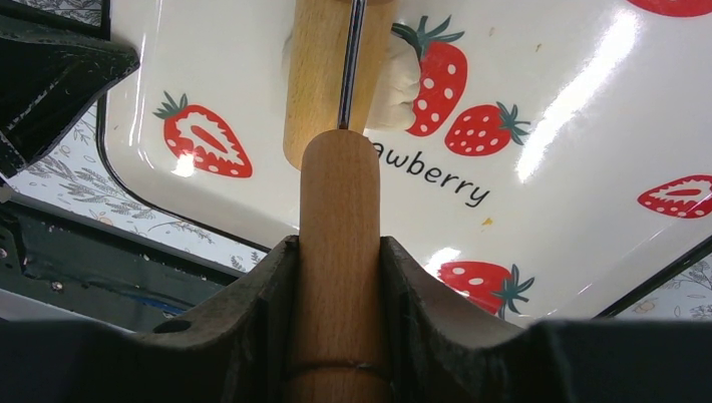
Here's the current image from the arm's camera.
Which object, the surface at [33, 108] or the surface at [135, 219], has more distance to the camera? The surface at [135, 219]
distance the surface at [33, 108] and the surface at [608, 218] Approximately 12.0 inches
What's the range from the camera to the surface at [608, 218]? Approximately 10.3 inches
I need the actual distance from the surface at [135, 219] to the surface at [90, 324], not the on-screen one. Approximately 12.6 inches
